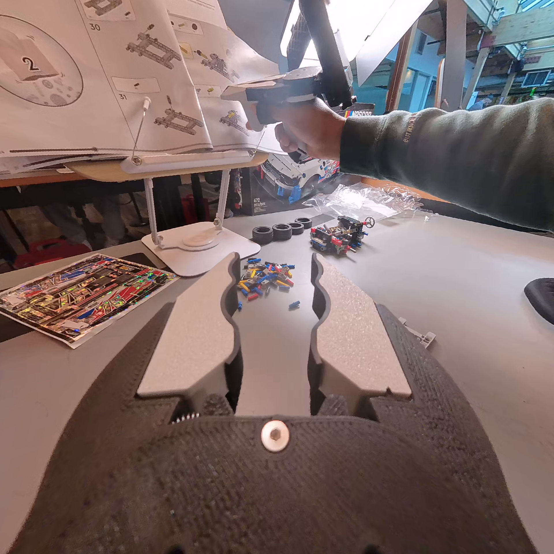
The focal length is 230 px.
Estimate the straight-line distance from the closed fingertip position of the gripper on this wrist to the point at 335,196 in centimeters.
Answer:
52.7

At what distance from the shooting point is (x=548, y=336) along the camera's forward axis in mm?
269

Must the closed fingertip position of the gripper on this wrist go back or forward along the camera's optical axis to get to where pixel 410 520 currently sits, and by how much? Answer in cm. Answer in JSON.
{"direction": "back", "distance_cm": 11.3}

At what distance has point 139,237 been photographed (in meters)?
2.160

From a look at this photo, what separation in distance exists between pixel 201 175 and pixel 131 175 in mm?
2516

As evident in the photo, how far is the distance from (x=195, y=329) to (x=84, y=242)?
2301 mm

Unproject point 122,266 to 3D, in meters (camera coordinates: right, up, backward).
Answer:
(-0.264, 0.018, -0.397)

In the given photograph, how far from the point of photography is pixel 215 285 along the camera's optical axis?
0.337ft

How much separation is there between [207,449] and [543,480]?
0.812 ft

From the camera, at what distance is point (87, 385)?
0.215 metres

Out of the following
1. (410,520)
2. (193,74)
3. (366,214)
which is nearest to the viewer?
(410,520)

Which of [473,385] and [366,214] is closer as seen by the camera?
[473,385]

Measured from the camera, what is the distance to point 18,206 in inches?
45.57

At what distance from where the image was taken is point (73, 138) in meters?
0.261

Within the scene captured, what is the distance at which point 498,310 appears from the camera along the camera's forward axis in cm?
30.9

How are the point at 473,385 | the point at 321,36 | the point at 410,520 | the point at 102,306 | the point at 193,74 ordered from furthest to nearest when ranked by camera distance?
the point at 193,74, the point at 102,306, the point at 321,36, the point at 473,385, the point at 410,520

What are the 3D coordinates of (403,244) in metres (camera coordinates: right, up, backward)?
(0.263, 0.067, -0.482)

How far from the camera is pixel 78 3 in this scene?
27.1 cm

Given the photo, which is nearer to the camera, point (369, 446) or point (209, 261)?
point (369, 446)

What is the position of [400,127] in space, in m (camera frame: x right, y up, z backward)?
(0.152, 0.184, -0.286)

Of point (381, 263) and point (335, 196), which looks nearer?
point (381, 263)

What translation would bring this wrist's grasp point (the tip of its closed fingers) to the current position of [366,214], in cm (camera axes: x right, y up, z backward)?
(22.7, 14.4, -43.7)

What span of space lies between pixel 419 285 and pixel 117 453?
398mm

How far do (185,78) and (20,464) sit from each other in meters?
0.453

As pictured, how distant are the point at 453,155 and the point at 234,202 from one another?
492 millimetres

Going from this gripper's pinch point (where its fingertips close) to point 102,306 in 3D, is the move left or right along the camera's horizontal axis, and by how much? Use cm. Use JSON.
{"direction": "left", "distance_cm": 23.1}

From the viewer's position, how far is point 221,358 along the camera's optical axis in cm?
7.1
